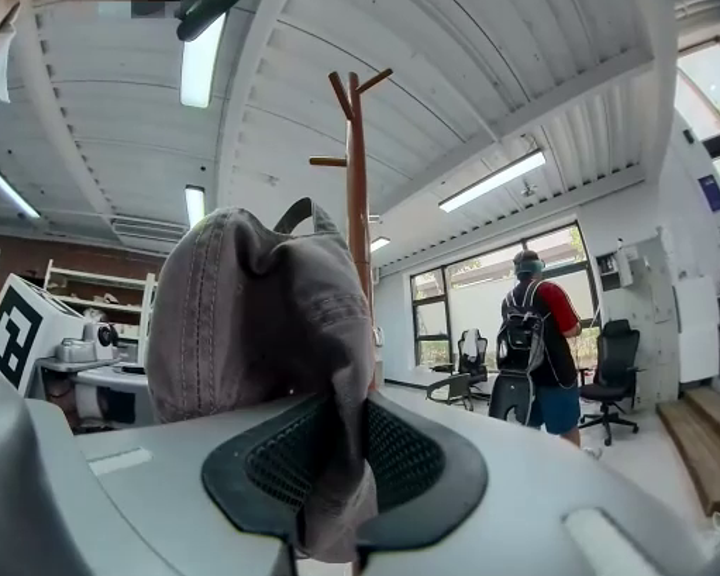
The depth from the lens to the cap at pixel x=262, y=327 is 11 cm.
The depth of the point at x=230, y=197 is 241 cm.
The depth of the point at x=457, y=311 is 399 cm.
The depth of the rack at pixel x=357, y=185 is 30 cm.
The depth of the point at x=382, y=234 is 376 cm.
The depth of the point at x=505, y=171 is 164 cm.
